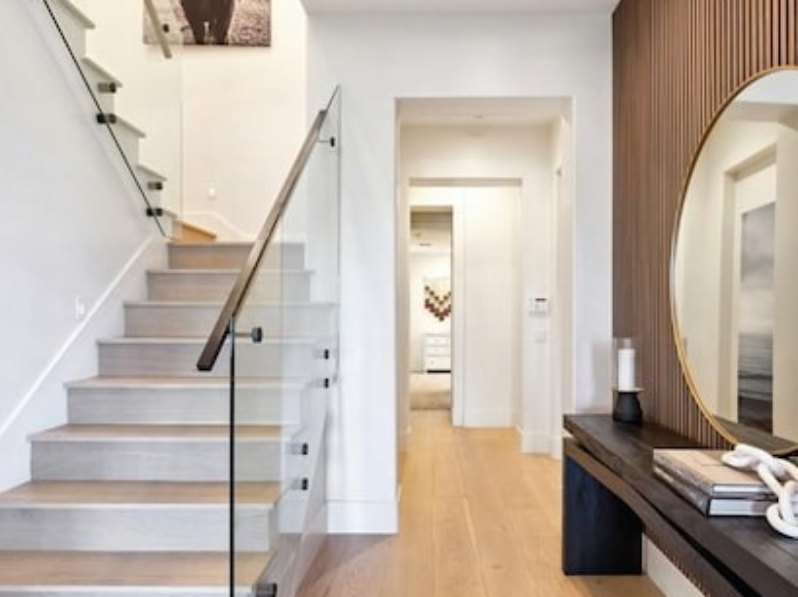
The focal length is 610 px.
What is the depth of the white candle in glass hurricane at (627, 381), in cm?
277.1
